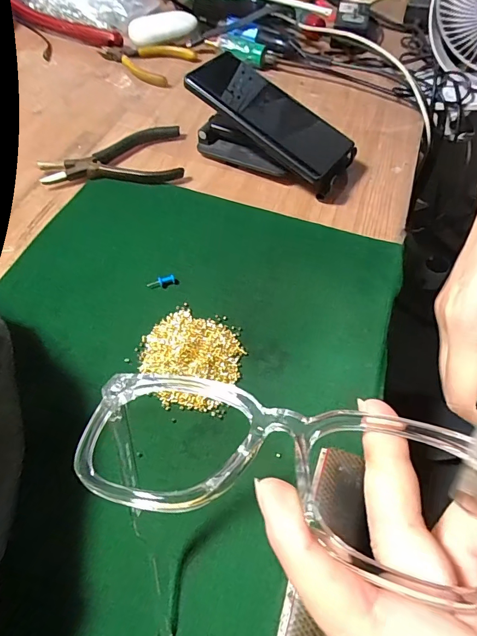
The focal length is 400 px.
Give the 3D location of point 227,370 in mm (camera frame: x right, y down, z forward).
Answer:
(-8, 38, 288)

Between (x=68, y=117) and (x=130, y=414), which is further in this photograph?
(x=68, y=117)

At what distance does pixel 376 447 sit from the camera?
12.9 cm

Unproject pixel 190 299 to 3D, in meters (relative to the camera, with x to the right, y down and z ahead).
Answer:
(-0.039, -0.015, 0.324)

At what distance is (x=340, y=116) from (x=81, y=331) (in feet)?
1.249

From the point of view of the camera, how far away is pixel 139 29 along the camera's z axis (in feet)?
1.780

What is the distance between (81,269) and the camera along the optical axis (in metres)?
0.344

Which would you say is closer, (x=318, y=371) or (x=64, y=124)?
(x=318, y=371)

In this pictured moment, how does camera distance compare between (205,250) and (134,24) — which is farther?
(134,24)

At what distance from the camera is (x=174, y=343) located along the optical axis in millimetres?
293

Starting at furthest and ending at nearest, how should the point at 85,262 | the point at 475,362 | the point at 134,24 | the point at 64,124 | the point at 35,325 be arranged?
the point at 134,24
the point at 64,124
the point at 85,262
the point at 35,325
the point at 475,362

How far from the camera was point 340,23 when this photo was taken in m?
0.545

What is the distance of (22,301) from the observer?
1.053 feet

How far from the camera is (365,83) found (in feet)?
1.618

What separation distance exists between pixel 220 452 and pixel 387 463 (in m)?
0.152

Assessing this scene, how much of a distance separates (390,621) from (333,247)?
30.3 centimetres

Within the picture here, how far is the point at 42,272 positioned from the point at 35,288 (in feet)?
0.056

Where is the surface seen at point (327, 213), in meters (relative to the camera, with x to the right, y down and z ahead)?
(0.086, -0.100, 0.383)

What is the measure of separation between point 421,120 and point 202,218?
0.985 ft

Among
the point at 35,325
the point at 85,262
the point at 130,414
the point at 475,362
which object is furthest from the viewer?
the point at 85,262

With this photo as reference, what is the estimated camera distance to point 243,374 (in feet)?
0.954

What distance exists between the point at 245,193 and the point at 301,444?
317 millimetres

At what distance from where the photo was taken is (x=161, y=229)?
1.212 feet
